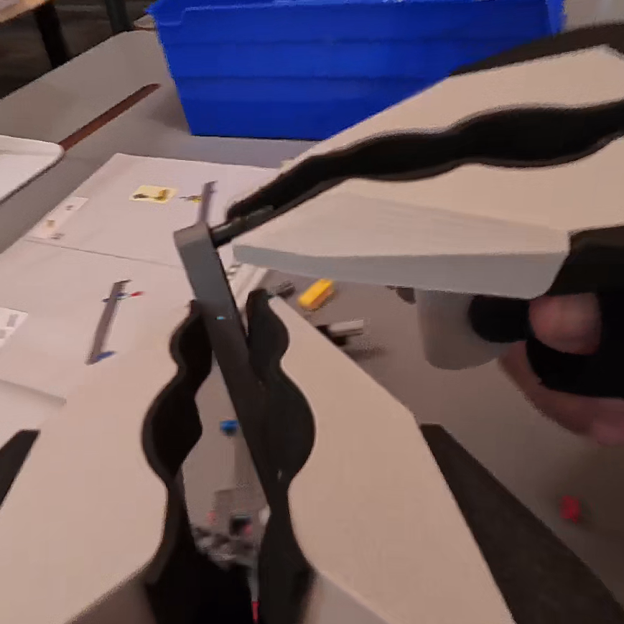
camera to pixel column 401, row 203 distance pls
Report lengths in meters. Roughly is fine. 0.12 meters
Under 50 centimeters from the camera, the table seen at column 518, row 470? yes
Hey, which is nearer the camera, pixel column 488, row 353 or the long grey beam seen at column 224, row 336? the long grey beam seen at column 224, row 336
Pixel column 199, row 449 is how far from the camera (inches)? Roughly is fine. 10 inches
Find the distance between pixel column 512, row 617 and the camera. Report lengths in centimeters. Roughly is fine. 7 centimeters
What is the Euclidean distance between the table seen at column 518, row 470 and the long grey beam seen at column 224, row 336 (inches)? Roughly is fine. 7 inches
